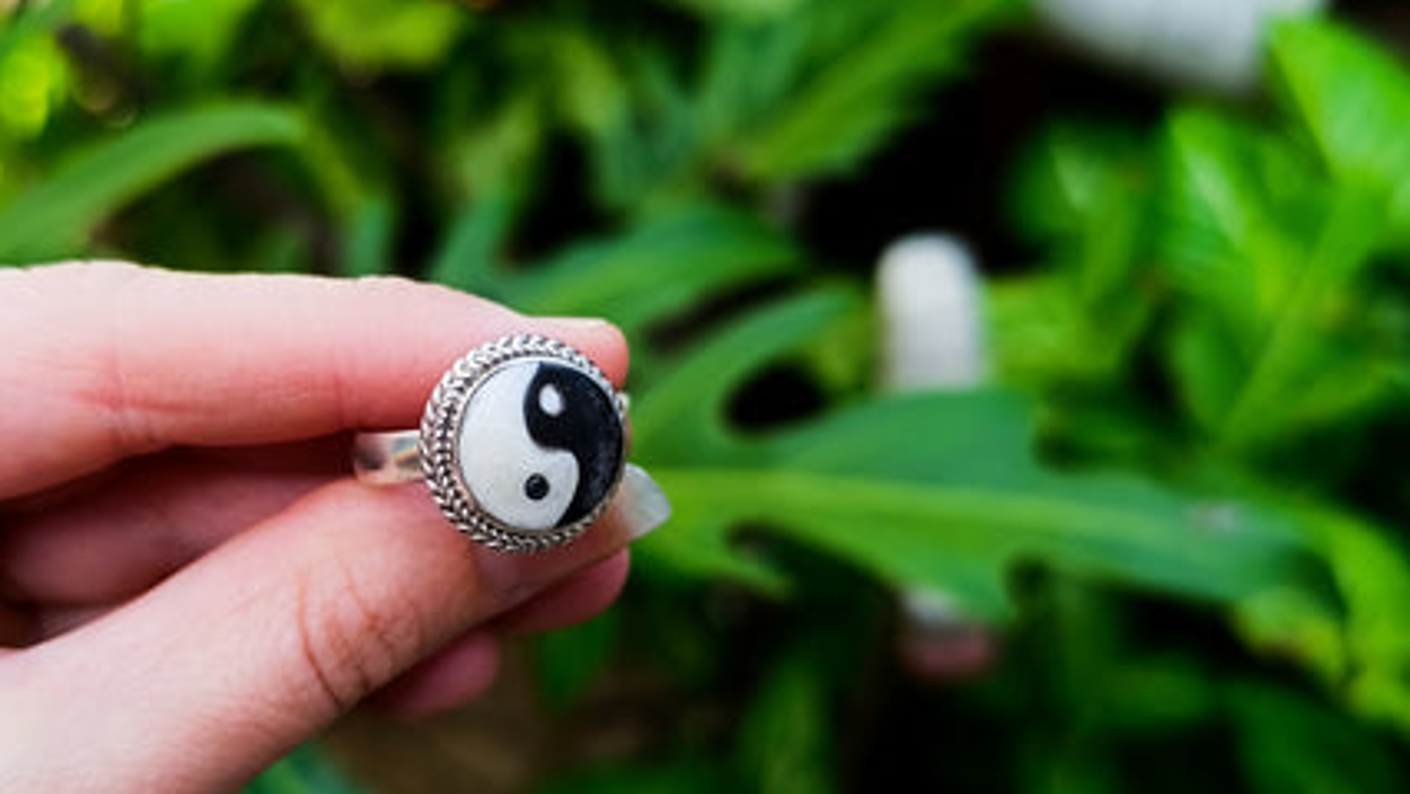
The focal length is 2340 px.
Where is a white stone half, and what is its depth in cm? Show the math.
Position in the image: (511, 454)
Edges: (488, 375), (537, 530)
Span in pixels = √((537 − 488)² + (530 − 375)²) = 163 px
Actual span ≈ 1.1 cm
Distance from the camera = focal length × actual span / span in pixels = 2340 × 1.1 / 163 = 15.8 cm
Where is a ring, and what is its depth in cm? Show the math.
Position in the image: (511, 444)
Edges: (355, 468), (623, 428)
Span in pixels = √((623 − 355)² + (468 − 428)²) = 271 px
Actual span ≈ 1.9 cm
Distance from the camera = focal length × actual span / span in pixels = 2340 × 1.9 / 271 = 16.4 cm
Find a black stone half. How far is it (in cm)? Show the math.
Position in the image: (577, 435)
Edges: (554, 362), (600, 504)
Span in pixels = √((600 − 554)² + (504 − 362)²) = 149 px
Actual span ≈ 1.1 cm
Distance from the camera = focal length × actual span / span in pixels = 2340 × 1.1 / 149 = 17.3 cm
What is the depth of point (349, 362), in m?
0.182
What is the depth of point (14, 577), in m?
0.214
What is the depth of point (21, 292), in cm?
17.9
